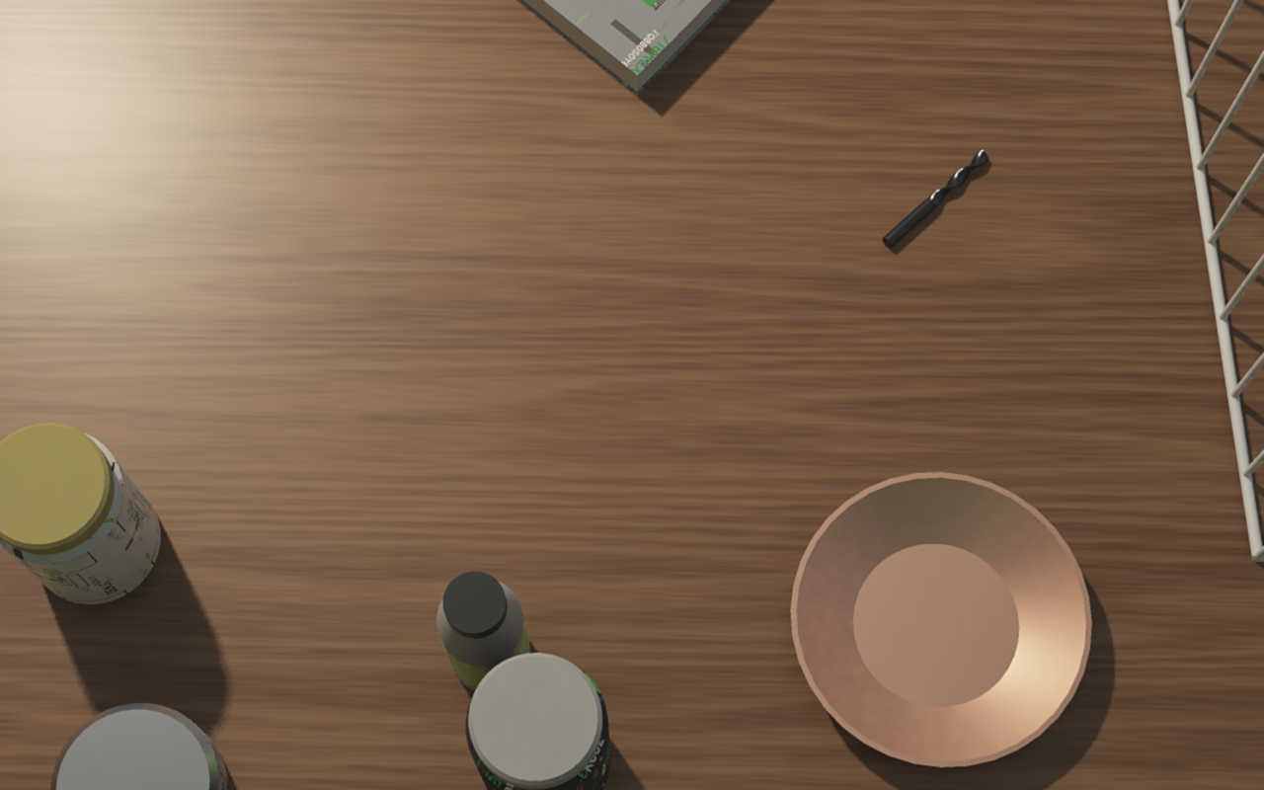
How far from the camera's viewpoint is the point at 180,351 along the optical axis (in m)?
1.218

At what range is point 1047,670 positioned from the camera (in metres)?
1.147

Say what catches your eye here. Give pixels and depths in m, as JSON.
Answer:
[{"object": "jar", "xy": [539, 727], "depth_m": 1.025}]

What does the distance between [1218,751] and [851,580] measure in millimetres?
209

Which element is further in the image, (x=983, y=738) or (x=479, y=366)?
(x=479, y=366)

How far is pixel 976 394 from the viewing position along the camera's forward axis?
3.965 feet

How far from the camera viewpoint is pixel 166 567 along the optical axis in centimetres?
117.9

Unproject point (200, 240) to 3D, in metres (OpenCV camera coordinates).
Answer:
(-0.242, -0.087, 1.238)

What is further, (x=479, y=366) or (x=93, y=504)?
(x=479, y=366)

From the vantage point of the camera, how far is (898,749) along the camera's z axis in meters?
1.126

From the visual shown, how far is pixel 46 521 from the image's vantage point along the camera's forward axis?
1068mm

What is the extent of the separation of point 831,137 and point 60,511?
1.569 feet

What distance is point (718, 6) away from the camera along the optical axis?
1280 millimetres

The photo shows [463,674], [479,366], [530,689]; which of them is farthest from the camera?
[479,366]

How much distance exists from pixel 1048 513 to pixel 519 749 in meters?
0.337

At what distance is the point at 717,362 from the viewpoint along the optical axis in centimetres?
121.5

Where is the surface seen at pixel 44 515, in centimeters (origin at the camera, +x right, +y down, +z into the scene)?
(-28.4, 5.9, 106.9)

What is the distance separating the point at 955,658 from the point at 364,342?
1.193ft
